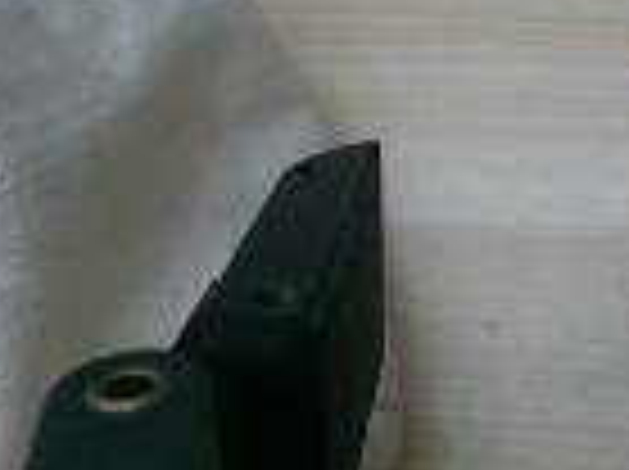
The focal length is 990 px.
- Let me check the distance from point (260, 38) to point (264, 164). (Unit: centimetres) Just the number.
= 2.3
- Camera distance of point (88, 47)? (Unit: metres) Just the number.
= 0.135
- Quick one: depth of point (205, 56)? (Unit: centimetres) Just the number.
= 14.9
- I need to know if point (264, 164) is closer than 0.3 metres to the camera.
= Yep
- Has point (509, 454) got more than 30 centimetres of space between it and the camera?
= Nope
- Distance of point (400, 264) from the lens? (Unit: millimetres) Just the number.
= 166
